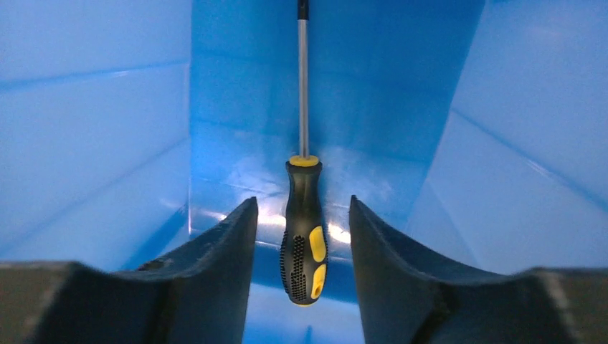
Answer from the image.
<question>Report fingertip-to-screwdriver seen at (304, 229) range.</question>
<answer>1.3cm</answer>
